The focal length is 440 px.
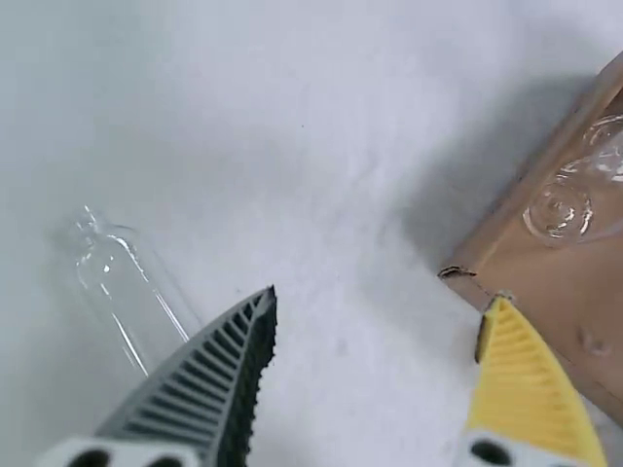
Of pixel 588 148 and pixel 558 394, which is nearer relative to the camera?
pixel 558 394

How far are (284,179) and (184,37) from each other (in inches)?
3.55

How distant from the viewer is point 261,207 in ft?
0.741

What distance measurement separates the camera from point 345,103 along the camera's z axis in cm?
22.7

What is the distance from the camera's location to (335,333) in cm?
22.2

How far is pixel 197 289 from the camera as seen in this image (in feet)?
0.736

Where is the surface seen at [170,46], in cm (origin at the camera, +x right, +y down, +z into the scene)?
(-6.9, -9.5, 22.9)

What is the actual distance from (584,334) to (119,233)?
238 mm

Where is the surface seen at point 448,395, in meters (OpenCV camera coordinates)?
(0.072, 0.082, 0.221)

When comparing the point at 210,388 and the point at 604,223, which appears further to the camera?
the point at 604,223

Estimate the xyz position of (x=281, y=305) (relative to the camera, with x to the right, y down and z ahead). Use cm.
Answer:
(-1.1, 3.8, 22.3)

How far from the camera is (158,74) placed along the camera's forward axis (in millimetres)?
229

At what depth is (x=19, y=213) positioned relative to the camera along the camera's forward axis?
0.226 metres

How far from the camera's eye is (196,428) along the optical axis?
8.2 centimetres

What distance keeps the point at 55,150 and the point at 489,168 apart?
0.221 m

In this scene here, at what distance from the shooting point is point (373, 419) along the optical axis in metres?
0.221

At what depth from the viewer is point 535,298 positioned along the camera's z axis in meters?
0.219

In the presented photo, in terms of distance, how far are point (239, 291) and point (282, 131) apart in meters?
0.085

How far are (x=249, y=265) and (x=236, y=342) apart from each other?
11.9 cm

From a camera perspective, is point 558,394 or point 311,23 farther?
point 311,23

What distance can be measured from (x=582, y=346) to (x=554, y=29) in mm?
162
